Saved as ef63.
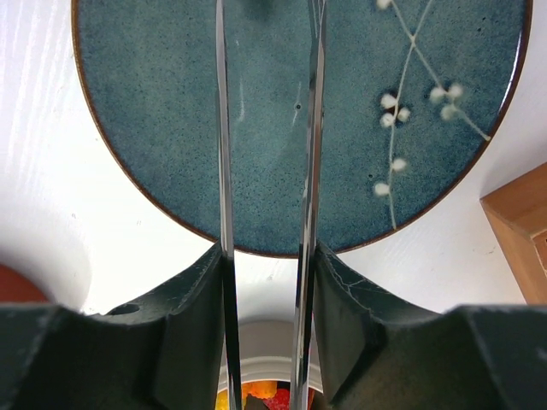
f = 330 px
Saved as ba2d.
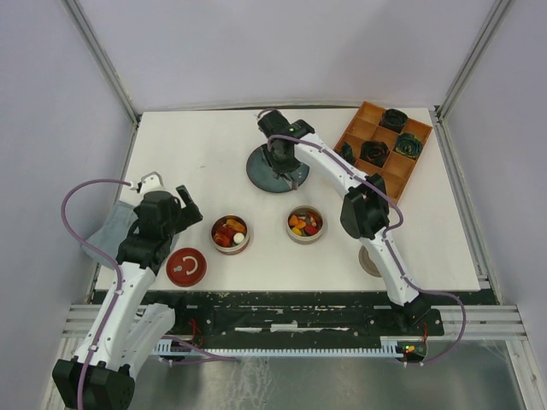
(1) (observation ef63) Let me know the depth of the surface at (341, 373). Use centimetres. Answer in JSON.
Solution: {"answer_cm": 7.5}
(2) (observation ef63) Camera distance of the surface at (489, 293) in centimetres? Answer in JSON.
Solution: {"answer_cm": 25.4}
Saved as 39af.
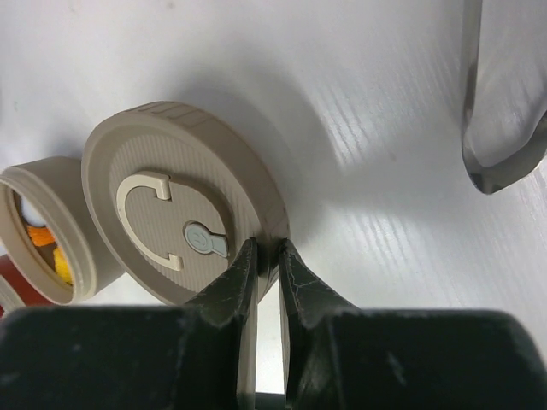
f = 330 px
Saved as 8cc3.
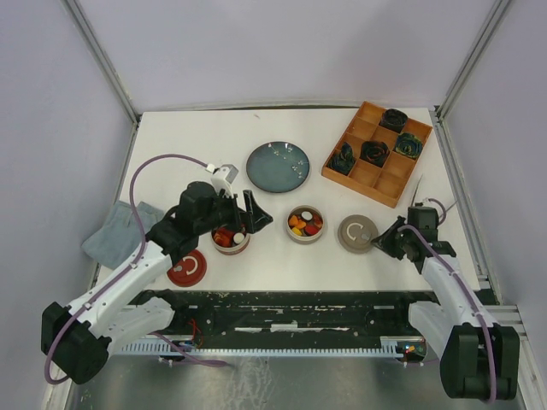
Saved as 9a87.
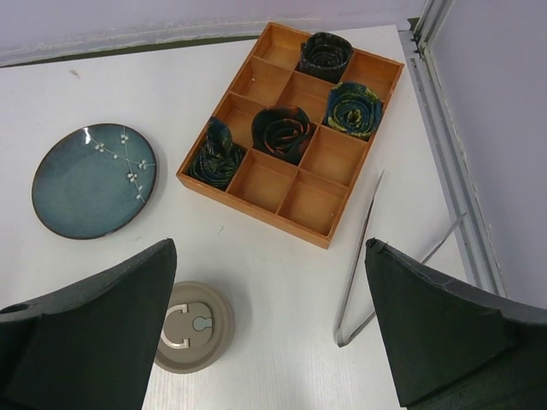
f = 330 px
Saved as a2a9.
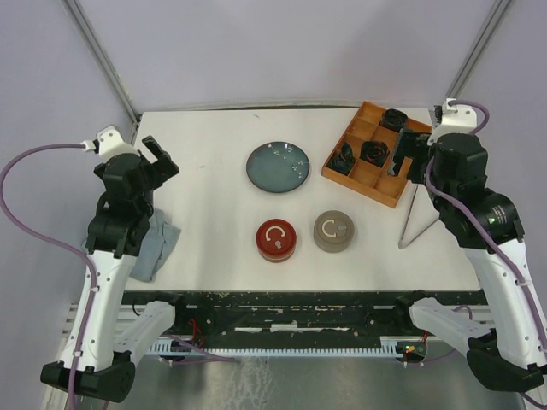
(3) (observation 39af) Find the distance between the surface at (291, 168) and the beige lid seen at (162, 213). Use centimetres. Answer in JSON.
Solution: {"answer_cm": 6.6}
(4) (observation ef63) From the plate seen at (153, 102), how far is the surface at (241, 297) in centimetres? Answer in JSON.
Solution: {"answer_cm": 15.0}
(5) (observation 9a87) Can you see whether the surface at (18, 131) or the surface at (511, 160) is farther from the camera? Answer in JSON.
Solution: {"answer": "surface at (18, 131)"}
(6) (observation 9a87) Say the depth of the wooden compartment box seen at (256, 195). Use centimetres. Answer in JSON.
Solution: {"answer_cm": 54.8}
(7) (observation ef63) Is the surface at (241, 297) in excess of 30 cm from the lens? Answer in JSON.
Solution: {"answer": false}
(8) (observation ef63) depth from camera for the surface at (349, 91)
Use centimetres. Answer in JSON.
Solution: {"answer_cm": 18.1}
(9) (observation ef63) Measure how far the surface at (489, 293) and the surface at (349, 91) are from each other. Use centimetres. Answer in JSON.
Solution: {"answer_cm": 19.4}
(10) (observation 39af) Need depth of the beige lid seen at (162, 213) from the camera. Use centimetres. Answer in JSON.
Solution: {"answer_cm": 15.9}
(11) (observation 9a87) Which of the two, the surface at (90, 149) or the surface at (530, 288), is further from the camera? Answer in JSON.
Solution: {"answer": "surface at (90, 149)"}
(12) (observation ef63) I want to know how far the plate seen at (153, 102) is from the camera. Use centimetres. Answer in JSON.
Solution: {"answer_cm": 17.6}
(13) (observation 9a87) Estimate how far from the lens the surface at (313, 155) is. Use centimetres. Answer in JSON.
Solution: {"answer_cm": 55.4}
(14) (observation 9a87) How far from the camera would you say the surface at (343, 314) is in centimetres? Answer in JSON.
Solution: {"answer_cm": 48.2}
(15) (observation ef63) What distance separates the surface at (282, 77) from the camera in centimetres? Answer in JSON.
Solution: {"answer_cm": 17.7}
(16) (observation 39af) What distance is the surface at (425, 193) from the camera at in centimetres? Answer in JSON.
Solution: {"answer_cm": 13.9}
